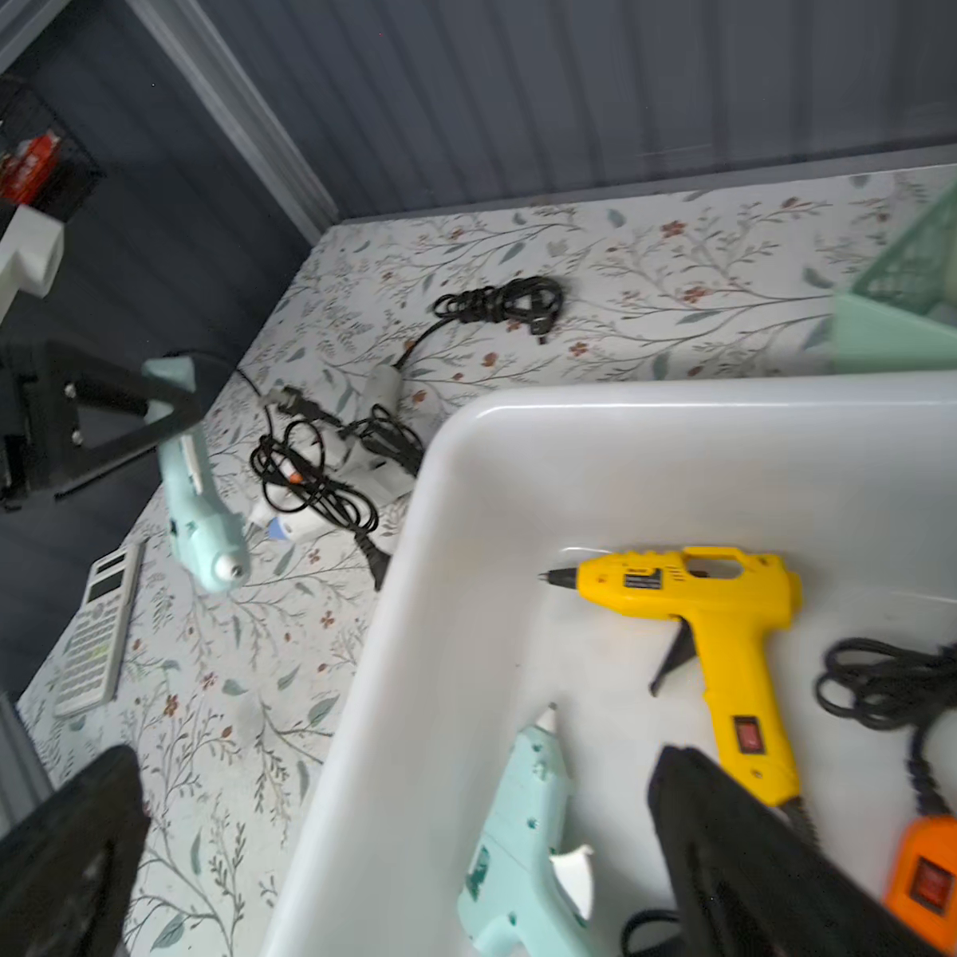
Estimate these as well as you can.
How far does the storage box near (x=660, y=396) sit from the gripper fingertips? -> 20.6 cm
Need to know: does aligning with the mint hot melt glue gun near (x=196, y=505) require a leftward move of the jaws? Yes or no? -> yes
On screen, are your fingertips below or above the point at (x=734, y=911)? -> above
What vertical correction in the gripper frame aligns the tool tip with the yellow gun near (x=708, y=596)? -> 9.2 cm down
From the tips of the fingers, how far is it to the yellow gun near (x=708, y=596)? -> 24.1 cm
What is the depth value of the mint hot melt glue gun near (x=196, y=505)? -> 27.9 cm
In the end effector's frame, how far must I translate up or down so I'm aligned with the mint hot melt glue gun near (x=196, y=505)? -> 5.2 cm down
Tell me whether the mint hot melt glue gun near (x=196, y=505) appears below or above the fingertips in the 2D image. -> above
